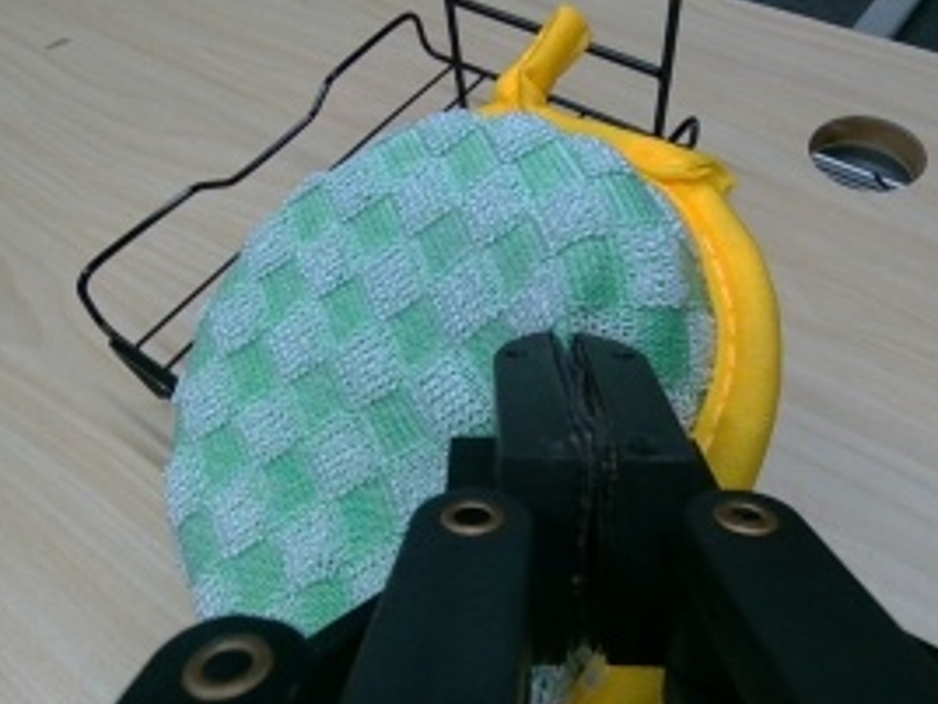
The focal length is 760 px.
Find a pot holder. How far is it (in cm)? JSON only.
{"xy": [519, 218], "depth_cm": 12.9}
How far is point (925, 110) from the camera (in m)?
0.353
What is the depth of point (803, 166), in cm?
33.9
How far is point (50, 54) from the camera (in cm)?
45.9
